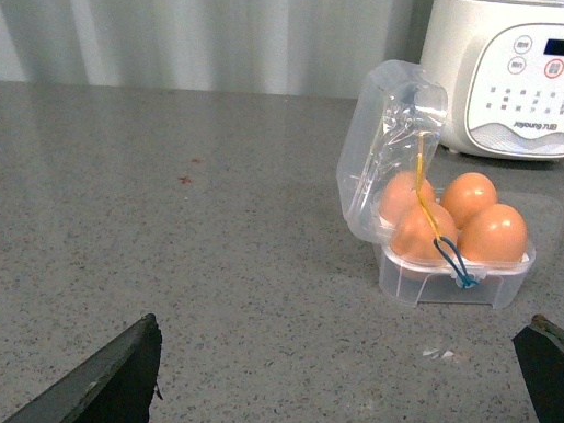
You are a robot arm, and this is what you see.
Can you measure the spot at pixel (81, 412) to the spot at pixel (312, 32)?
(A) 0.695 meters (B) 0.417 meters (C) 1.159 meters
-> (A)
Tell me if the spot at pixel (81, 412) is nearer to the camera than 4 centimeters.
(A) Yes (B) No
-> (B)
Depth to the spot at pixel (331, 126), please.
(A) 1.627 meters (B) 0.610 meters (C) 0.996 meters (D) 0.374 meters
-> (B)
